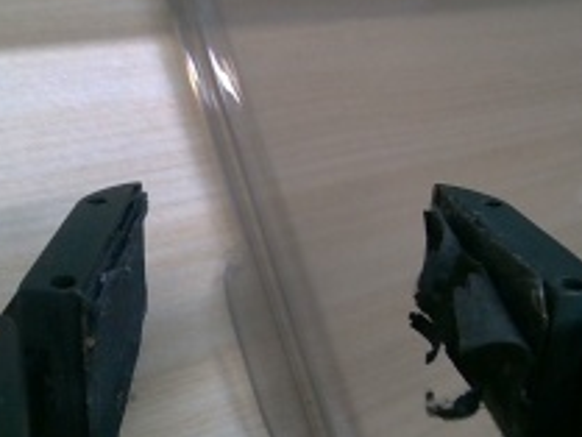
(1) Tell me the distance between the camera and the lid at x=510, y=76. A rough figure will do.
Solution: about 20cm
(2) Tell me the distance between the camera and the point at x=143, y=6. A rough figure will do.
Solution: about 14cm
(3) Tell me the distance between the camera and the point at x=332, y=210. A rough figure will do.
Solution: about 15cm
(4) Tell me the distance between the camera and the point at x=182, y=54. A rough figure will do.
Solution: about 14cm
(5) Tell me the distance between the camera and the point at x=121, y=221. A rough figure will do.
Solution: about 8cm
